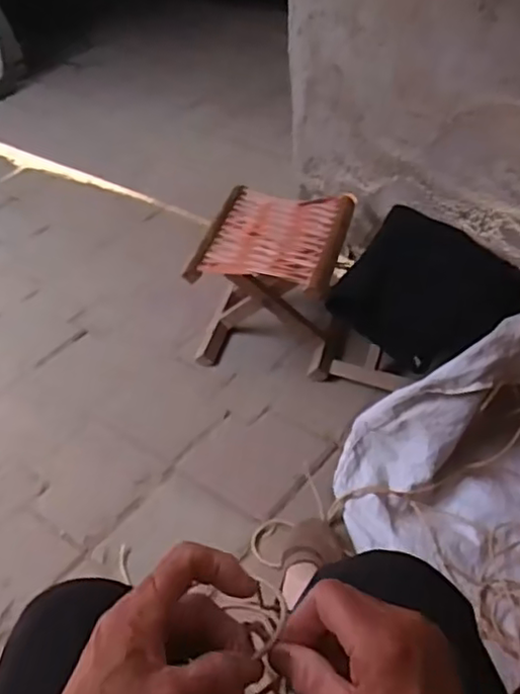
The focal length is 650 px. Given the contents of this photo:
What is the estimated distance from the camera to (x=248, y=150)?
234.0 cm

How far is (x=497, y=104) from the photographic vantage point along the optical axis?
1.099 metres

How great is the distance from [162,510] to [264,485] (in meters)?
0.175

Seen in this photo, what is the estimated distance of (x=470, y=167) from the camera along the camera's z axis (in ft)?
3.939

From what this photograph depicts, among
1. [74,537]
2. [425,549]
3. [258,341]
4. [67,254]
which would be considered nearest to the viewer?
[425,549]

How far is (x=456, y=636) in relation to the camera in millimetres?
511

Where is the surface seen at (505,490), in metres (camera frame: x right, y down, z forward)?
(0.410, 0.239, 1.095)

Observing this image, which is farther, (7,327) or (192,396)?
(7,327)

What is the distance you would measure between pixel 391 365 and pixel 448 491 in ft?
0.927

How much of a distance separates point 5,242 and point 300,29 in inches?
38.11

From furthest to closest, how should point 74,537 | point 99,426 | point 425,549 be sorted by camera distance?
point 99,426
point 74,537
point 425,549

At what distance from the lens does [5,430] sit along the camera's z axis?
49.70 inches

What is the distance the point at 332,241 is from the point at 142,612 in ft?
3.253

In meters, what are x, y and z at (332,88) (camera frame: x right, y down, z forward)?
(0.143, -0.510, 1.276)

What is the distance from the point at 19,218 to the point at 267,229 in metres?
0.887

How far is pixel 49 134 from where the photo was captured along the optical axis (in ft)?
7.529

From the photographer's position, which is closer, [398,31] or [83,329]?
[398,31]

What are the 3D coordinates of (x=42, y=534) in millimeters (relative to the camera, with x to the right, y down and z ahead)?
(-354, 306, 1077)

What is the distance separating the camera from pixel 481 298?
1154 millimetres

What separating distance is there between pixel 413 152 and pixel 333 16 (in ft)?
0.946

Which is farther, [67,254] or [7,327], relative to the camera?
[67,254]

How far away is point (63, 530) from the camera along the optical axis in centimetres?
108.0

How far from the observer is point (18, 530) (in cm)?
108.1
